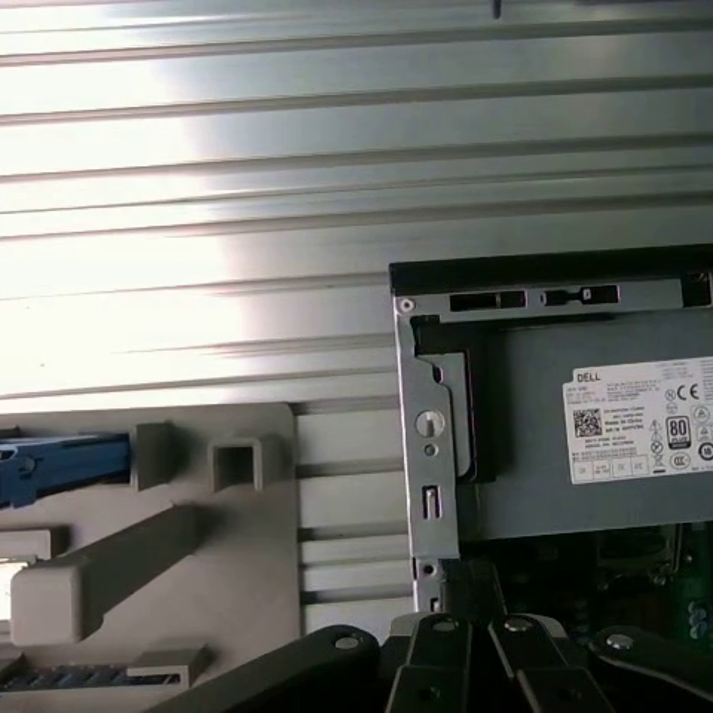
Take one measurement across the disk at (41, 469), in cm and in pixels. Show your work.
Physical span ≈ 2.6 cm
Opposite edges: (38, 436), (45, 495)
Apparent span = √((45 - 38)² + (495 - 436)²) = 59 px
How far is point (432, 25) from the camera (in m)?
0.385
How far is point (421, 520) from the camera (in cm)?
20.0
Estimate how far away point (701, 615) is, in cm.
35.3
